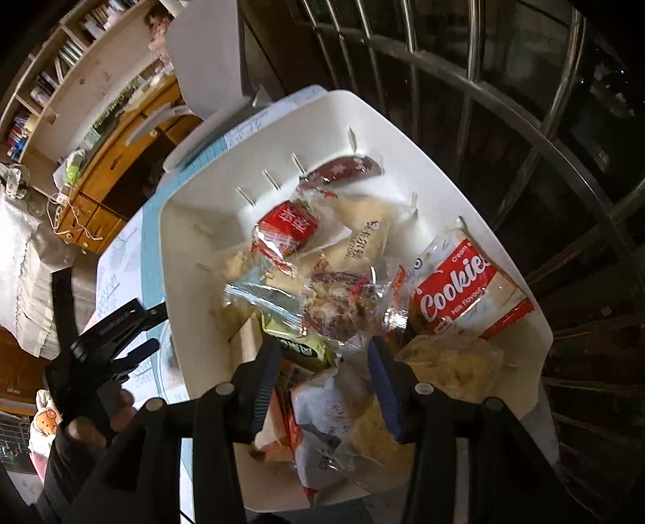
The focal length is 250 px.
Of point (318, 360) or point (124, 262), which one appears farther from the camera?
point (124, 262)

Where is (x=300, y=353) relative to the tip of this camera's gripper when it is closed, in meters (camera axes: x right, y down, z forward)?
(-0.021, 0.028, 0.075)

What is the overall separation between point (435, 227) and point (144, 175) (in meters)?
1.749

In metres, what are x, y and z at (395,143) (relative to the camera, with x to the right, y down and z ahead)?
(0.062, -0.117, 0.187)

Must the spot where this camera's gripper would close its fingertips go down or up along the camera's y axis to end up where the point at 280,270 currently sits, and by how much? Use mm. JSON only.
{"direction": "up", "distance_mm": 42}

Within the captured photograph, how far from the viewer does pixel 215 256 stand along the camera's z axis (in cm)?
28.6

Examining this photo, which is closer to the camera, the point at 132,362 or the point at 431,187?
the point at 431,187

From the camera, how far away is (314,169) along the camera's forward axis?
0.851 feet

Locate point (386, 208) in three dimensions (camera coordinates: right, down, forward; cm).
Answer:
(5.7, -6.3, 21.4)

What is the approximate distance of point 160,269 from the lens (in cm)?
33.1

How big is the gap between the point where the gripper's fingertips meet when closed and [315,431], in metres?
0.061

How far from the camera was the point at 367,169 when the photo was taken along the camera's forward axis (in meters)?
0.245

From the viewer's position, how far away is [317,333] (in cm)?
17.4

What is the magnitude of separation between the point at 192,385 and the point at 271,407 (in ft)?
0.213

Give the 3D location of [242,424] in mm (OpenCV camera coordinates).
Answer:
(-24, 44, 62)

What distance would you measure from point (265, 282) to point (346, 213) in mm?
92

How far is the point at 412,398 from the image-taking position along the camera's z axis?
7.0 centimetres

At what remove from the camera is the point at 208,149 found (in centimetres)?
38.6

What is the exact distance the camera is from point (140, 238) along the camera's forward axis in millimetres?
379

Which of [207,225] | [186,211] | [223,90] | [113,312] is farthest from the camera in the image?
[223,90]

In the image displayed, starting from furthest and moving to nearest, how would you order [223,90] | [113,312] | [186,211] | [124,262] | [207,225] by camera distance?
[223,90] > [124,262] > [207,225] > [186,211] > [113,312]

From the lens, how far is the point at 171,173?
40.4cm

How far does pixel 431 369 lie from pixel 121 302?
0.503 m

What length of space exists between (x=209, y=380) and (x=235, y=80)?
64.1 cm

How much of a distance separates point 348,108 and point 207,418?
0.911 feet

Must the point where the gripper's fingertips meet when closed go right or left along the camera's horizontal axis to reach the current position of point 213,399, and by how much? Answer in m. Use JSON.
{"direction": "left", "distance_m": 0.036}

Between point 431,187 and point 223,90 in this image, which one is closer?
point 431,187
